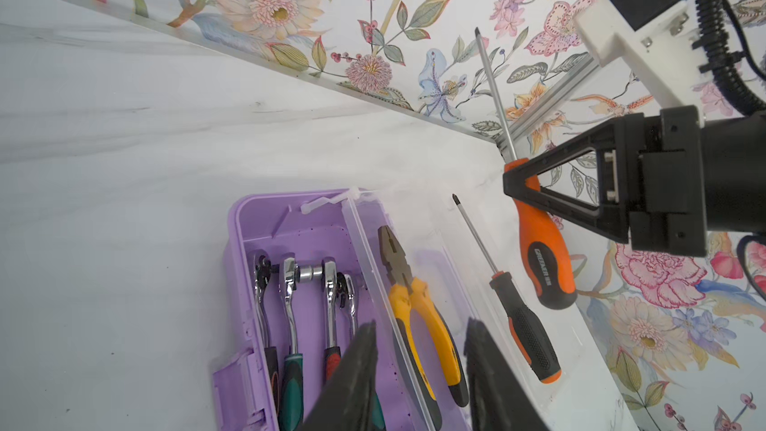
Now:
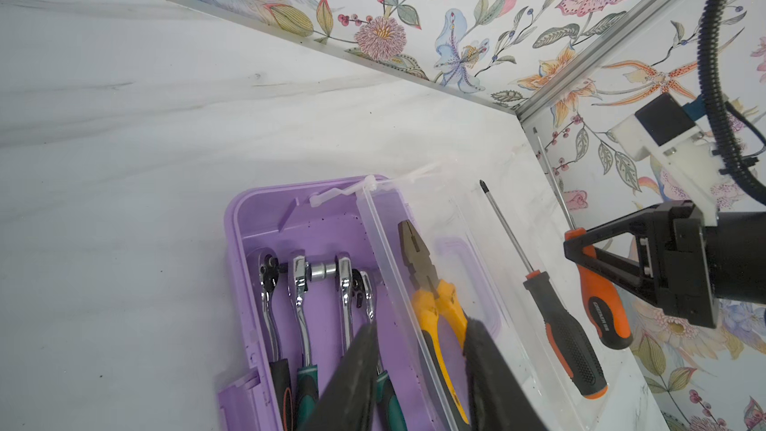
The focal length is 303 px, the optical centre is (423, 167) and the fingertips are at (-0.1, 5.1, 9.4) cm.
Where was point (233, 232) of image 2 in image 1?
[235, 230]
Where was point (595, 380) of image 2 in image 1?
[550, 364]
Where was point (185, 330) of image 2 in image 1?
[187, 318]
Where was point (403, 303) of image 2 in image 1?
[382, 303]
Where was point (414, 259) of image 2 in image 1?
[391, 258]
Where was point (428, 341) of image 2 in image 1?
[402, 329]
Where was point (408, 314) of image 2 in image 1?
[387, 312]
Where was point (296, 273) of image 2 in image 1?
[286, 273]
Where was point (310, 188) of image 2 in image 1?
[301, 196]
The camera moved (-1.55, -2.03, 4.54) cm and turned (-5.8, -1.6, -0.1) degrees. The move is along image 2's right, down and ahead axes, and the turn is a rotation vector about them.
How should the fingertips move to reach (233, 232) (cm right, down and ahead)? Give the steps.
Same point in image 1: (235, 230)
Lens distortion: small
Corrected for the turn = (235, 230) rotated by (5.8, 1.6, 0.1) degrees = (249, 197)
Disparity in y = 197 - 232 = -35 px
Pixels from centre = 197 - 167 = 30 px
Depth = (focal length * move down - pixels from centre * move ahead) / disparity = (303 * (-2.03) - 30 * 4.54) / (-35) = (-615.09 - 136.2) / (-35) = -751.29 / (-35) = 21.5 cm
Right of the camera ≈ -13.4 cm
Down from the camera ≈ 4.3 cm
From the fingertips = (right, down, depth) - fingertips = (-13.4, 4.3, 21.5) - (-0.1, 5.1, 9.4) = (-13.3, -0.8, 12.1) cm
Would the fingertips close on that exact spot? no
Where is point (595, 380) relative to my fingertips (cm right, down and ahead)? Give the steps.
Same point in image 1: (550, 364)
Lens distortion: small
Corrected for the turn = (550, 364) rotated by (5.8, 1.6, 0.1) degrees = (552, 325)
Disparity in y = 325 - 380 = -55 px
Pixels from centre = 325 - 167 = 158 px
Depth = (focal length * move down - pixels from centre * move ahead) / disparity = (303 * (-2.03) - 158 * 4.54) / (-55) = (-615.09 - 717.32) / (-55) = -1332.41 / (-55) = 24.2 cm
Right of the camera ≈ 13.8 cm
Down from the camera ≈ 15.9 cm
From the fingertips = (right, down, depth) - fingertips = (13.8, 15.9, 24.2) - (-0.1, 5.1, 9.4) = (13.9, 10.8, 14.8) cm
Would the fingertips close on that exact spot? no
